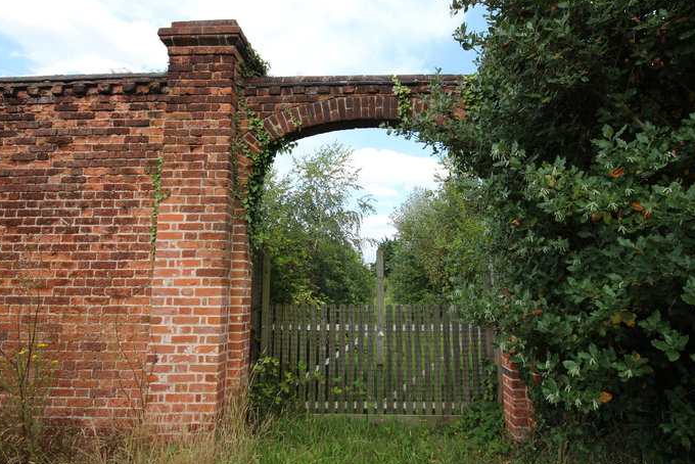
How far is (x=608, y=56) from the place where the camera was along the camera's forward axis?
94.1 inches

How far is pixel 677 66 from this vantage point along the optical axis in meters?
2.21

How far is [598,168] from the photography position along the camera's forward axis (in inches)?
83.2

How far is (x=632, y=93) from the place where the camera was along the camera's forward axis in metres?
2.19

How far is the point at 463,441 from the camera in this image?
4182mm

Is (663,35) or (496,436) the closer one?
(663,35)

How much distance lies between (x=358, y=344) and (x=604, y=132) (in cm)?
391

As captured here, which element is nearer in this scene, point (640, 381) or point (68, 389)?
point (640, 381)

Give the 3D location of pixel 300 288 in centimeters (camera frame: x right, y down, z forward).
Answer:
(-70, 86, 599)

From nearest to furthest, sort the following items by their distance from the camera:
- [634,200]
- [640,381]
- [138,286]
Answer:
[634,200]
[640,381]
[138,286]

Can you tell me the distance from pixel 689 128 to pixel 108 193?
4.86 m

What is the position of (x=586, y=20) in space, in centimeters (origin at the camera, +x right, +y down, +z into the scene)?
(147, -130, 239)

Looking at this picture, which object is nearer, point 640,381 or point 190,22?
point 640,381

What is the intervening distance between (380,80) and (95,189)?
330cm

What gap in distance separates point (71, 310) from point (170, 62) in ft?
9.16

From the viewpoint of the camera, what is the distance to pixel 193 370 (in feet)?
12.7

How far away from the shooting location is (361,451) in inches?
154

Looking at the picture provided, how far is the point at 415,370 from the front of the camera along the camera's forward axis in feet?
16.5

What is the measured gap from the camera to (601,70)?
2.28 meters

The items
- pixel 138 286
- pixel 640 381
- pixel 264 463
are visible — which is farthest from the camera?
pixel 138 286

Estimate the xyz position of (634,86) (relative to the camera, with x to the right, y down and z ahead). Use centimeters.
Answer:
(183, -93, 246)

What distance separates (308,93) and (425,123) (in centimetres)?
165

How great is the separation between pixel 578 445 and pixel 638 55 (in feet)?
8.34
